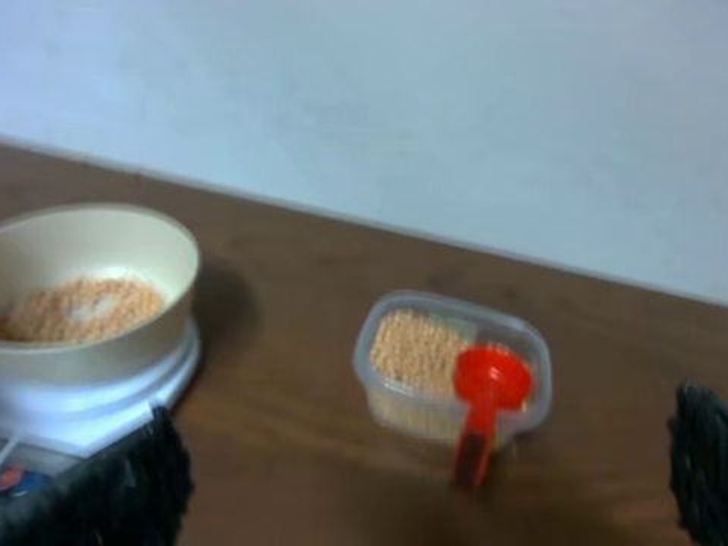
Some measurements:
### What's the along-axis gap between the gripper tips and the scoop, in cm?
26.6 centimeters

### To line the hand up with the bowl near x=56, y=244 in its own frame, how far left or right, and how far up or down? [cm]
left by 30.1 centimeters, down by 7.9 centimeters

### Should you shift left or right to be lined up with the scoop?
right

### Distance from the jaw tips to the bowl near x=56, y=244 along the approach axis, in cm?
30.6 centimeters

